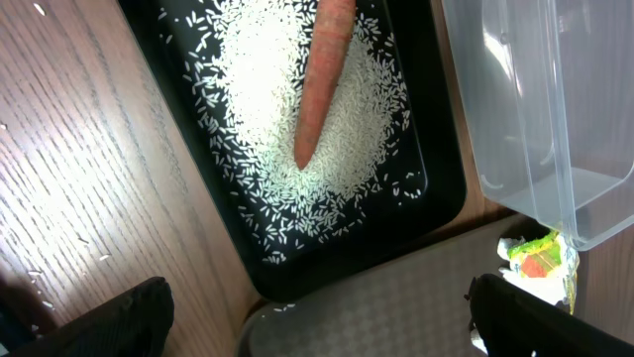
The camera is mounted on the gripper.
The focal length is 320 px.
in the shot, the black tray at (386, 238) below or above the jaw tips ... above
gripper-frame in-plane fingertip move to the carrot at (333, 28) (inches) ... 0.4 right, 2.7 up
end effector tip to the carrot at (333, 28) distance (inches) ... 7.1
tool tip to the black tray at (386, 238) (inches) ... 8.0
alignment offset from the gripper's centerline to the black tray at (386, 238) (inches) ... 2.4 right, 4.0 down
